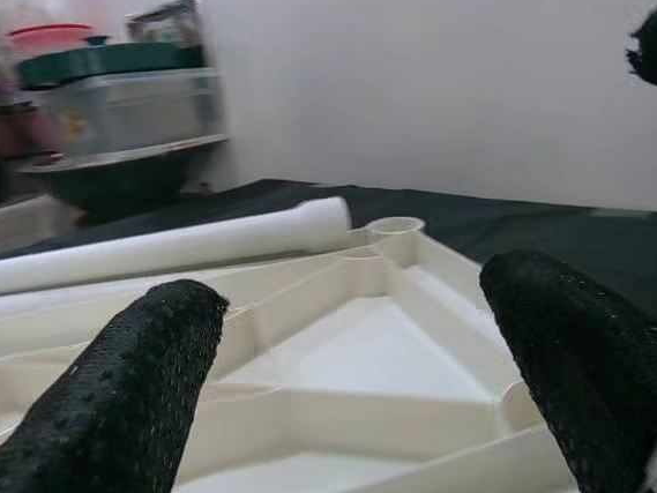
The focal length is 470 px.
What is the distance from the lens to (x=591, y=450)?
0.221ft

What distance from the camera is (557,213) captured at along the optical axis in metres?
0.586

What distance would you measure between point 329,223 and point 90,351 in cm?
37.3

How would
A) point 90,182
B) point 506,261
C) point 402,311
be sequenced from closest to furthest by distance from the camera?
point 506,261 < point 402,311 < point 90,182

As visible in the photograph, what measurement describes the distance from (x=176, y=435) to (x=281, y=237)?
361 millimetres

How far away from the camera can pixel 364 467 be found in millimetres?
215

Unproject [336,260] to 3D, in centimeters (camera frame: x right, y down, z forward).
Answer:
(0.7, 1.2, 40.5)

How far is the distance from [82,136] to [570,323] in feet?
3.260

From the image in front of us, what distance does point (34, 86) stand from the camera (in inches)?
33.93

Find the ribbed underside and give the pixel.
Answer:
(350, 359)

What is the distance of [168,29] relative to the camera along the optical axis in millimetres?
1014

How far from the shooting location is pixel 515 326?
88mm

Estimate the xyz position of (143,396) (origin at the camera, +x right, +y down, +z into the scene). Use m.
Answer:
(-0.026, 0.021, 0.065)

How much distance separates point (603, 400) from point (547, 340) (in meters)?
0.014

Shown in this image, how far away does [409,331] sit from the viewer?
330mm

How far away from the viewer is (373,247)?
0.424m

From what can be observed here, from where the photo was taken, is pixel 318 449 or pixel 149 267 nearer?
pixel 318 449

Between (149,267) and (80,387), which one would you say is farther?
(149,267)
